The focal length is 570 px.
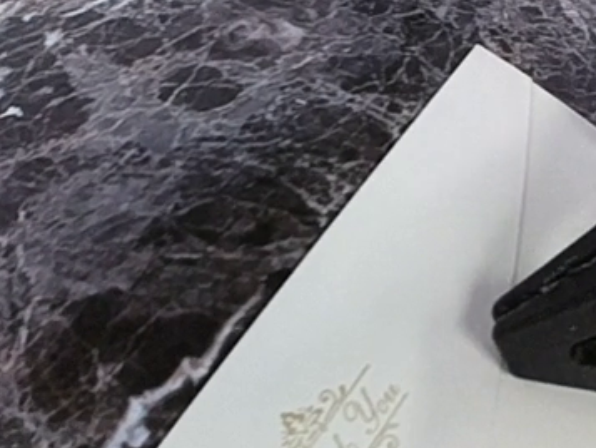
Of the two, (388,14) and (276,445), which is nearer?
(276,445)

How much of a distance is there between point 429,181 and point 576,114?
53 mm

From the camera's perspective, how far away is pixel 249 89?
13.8 centimetres

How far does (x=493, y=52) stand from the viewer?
0.498 feet

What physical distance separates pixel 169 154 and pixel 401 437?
79 millimetres

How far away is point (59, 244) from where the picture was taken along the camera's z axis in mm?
116

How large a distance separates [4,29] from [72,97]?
0.124 feet

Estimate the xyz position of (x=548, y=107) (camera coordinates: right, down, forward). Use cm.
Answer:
(6.8, -3.3, 14.4)

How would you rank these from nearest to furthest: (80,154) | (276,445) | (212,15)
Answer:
(276,445) → (80,154) → (212,15)

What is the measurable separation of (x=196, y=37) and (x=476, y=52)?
7.6 centimetres

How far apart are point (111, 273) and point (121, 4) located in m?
0.080

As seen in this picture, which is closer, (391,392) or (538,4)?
(391,392)

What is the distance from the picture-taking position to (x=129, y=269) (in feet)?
0.378

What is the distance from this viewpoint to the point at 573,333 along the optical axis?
9.3 centimetres

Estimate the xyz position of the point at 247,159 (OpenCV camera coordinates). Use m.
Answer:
(-0.011, -0.015, 0.129)

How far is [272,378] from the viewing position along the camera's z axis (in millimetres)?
107

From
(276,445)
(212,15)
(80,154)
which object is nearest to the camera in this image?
(276,445)

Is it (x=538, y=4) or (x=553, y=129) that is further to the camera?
(x=538, y=4)

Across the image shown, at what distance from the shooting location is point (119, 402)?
0.103 m

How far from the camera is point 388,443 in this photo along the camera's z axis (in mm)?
103

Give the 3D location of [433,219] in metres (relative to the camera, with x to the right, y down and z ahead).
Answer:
(0.030, -0.001, 0.126)

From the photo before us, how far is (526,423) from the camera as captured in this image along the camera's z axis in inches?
4.21

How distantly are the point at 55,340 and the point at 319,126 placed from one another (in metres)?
0.076
